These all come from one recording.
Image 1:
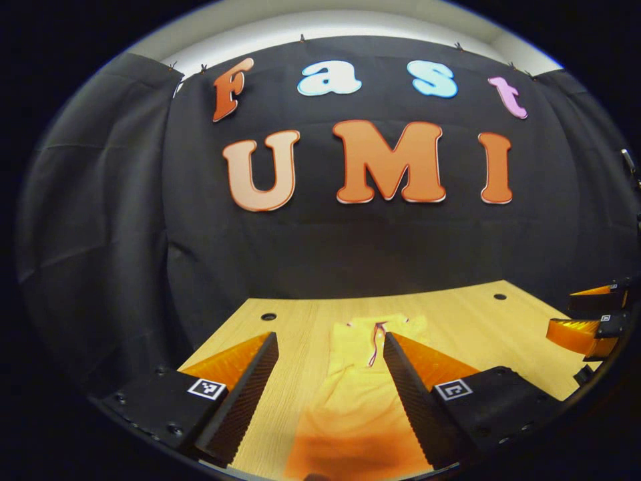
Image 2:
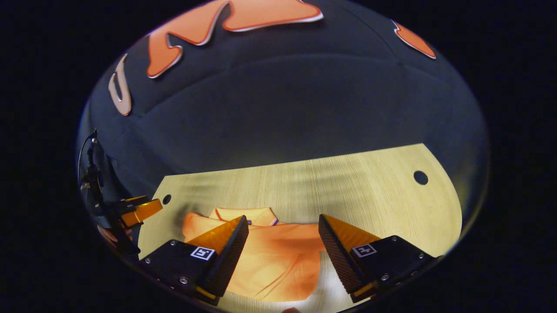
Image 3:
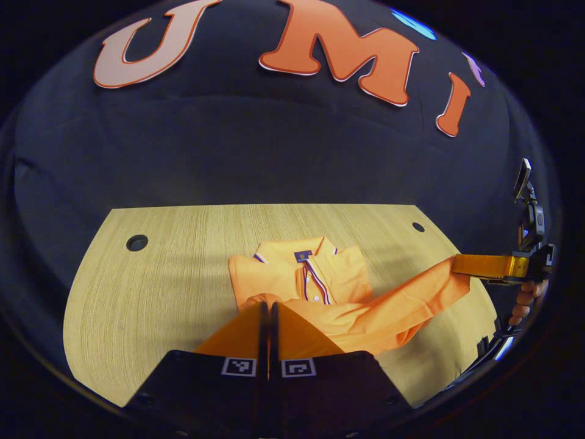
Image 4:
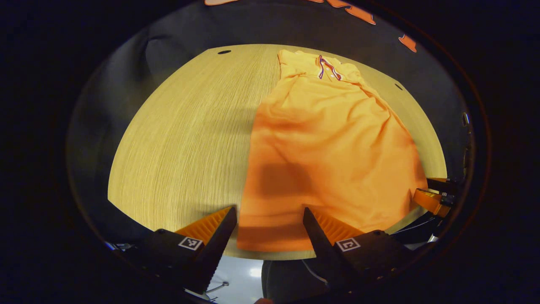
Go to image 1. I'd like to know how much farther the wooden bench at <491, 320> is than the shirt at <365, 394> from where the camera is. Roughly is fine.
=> That's about 6 in.
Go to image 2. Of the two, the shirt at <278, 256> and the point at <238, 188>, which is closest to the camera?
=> That would be the shirt at <278, 256>.
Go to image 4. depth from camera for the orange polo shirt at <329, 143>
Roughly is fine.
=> 7 in.
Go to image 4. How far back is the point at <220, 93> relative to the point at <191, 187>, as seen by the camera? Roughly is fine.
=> by 3 in
